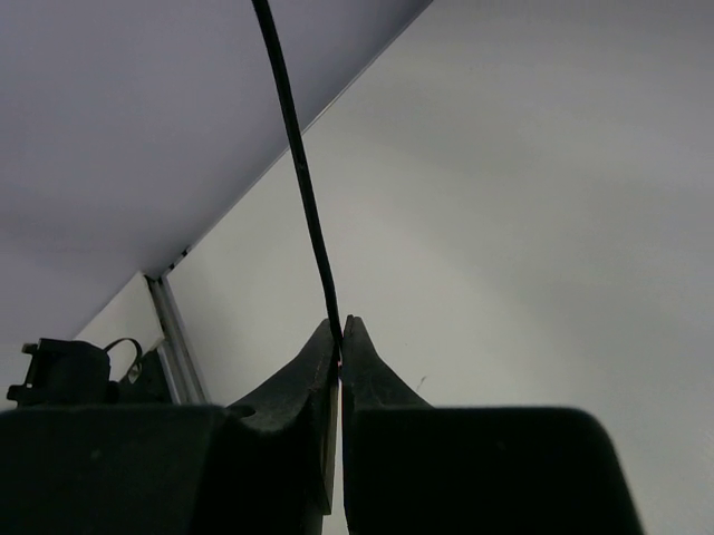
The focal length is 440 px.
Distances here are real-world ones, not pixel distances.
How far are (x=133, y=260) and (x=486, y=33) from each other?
1.984ft

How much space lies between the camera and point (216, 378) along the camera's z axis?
49.1cm

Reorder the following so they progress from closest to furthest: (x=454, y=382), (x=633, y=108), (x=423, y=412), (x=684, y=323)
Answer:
1. (x=423, y=412)
2. (x=684, y=323)
3. (x=454, y=382)
4. (x=633, y=108)

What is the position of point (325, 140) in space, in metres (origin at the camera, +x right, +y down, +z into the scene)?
(-0.048, -0.182, 0.618)

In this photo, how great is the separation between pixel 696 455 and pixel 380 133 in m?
0.45

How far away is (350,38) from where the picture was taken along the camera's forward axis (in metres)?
0.68

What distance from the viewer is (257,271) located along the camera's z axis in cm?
55.0

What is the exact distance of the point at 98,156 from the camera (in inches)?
23.56

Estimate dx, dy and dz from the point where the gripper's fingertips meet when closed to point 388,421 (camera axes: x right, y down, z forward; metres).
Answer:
(0.007, -0.008, -0.116)

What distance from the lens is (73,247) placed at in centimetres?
64.2

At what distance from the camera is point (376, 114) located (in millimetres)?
583

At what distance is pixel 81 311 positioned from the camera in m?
0.70

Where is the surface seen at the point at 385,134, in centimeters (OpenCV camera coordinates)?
(3.3, -17.0, 54.9)

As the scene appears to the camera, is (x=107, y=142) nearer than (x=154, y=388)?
No

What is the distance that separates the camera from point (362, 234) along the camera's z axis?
0.48 metres

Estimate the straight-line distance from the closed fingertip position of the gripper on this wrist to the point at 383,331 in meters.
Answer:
0.26

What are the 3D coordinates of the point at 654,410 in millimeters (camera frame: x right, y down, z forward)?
(179, 85, 265)

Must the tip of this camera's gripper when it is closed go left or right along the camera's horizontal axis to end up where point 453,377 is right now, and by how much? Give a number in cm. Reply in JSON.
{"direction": "right", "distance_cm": 7.9}

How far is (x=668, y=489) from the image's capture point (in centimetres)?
24.4

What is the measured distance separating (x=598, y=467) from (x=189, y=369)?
0.55 m

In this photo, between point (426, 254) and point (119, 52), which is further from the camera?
point (119, 52)

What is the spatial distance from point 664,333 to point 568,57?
308 millimetres

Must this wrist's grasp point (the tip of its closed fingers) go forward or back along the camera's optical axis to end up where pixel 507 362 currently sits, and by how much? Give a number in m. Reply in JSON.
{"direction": "forward", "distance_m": 0.179}

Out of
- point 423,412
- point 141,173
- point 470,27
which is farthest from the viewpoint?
point 141,173

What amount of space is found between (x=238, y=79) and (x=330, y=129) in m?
0.16

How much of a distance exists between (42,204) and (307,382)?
670 mm

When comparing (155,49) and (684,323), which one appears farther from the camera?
(155,49)
